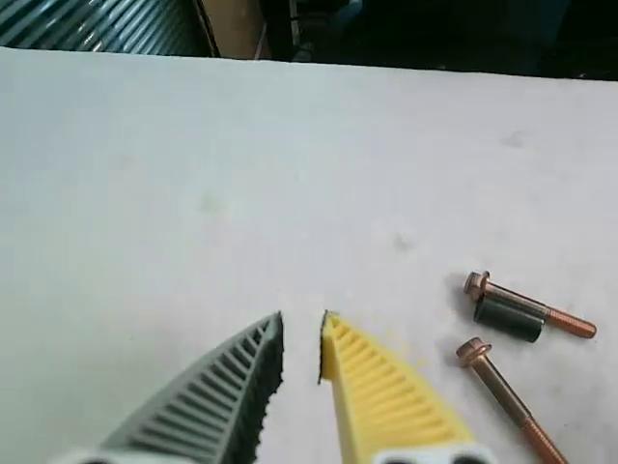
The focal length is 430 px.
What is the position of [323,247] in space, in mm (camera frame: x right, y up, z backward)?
(9, -11, -298)

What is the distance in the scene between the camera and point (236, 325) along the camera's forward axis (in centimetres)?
26.4

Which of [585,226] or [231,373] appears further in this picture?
[585,226]

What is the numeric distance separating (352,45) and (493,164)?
43.3 centimetres

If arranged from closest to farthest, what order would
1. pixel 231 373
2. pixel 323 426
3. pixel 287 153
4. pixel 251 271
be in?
pixel 231 373
pixel 323 426
pixel 251 271
pixel 287 153

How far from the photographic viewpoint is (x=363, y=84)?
0.417 meters

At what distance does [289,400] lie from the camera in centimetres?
23.5

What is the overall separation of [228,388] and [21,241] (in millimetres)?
289

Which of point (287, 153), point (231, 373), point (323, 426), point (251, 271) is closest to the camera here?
point (231, 373)

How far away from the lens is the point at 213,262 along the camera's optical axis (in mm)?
293

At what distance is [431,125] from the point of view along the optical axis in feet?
1.234

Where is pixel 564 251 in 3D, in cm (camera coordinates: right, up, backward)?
(16.8, -1.3, -29.0)

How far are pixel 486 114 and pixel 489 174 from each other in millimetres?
75

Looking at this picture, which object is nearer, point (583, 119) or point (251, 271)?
point (251, 271)

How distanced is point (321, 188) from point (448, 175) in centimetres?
9.9

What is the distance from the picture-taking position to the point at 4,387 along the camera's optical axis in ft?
0.800

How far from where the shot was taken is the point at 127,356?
25.4 cm

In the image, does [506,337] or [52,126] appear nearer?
[506,337]

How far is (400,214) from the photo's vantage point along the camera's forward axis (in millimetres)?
314

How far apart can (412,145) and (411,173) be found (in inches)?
1.33

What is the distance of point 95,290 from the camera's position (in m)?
0.282

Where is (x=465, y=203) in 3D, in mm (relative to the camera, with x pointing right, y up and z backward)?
(114, 21, -319)

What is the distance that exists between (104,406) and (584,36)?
705mm
